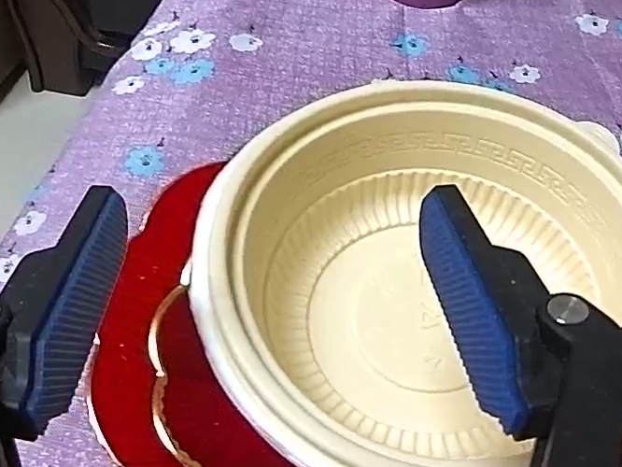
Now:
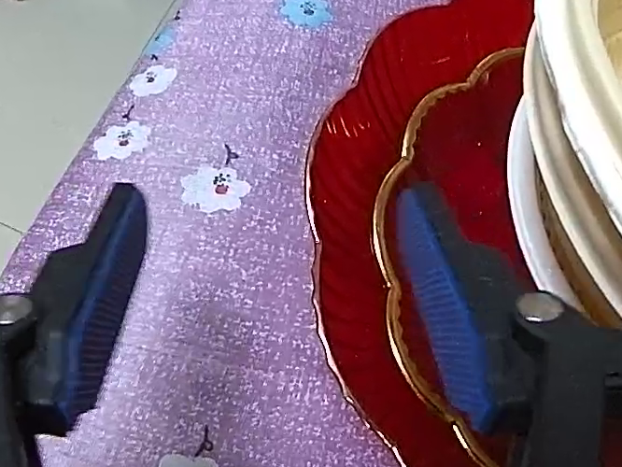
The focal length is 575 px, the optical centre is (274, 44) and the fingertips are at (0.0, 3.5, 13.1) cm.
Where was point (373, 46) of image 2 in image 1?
[159, 202]
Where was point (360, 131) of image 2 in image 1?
[150, 273]
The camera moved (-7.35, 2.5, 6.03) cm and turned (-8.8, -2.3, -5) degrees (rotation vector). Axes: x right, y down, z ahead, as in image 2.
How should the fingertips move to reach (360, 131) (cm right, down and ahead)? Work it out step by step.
In image 1: (150, 273)
Lens distortion: too large to triangulate
Depth by eye ~ 16.0 cm
Right of the camera = (x - centre x) * depth / focal length = (360 - 274) * 16.0 / 575 = 2.4 cm
Down from the camera = (y - centre y) * depth / focal length = (131 - 44) * 16.0 / 575 = 2.4 cm
From the fingertips = (right, down, depth) - fingertips = (2.4, 2.4, 16.0) - (0.0, 3.5, 13.1) = (2.4, -1.1, 2.9) cm
Between the fingers? no
